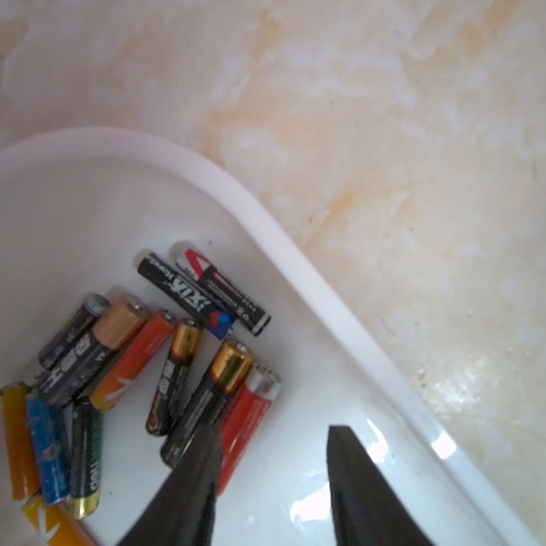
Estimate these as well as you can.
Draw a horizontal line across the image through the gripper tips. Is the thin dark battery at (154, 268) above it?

Yes

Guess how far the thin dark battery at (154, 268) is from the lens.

About 11.8 centimetres

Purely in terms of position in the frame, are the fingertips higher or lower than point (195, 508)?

Higher

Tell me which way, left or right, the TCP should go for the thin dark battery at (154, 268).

Left

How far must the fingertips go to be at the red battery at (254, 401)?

About 2.1 centimetres

